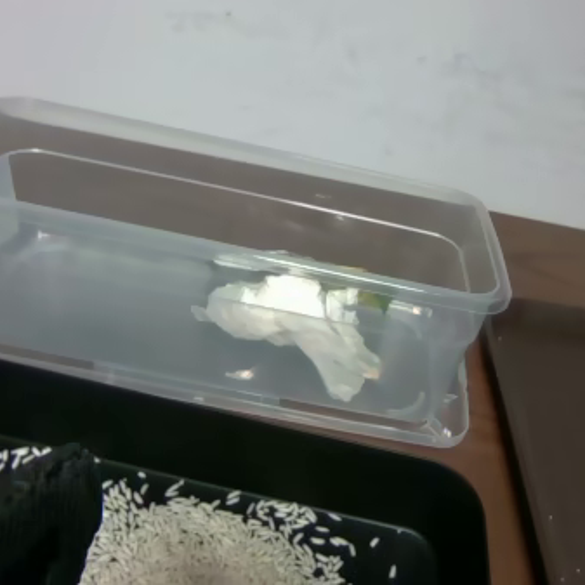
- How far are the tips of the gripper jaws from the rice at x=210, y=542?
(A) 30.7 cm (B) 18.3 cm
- B
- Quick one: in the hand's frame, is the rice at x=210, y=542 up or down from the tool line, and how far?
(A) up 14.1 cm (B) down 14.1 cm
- B
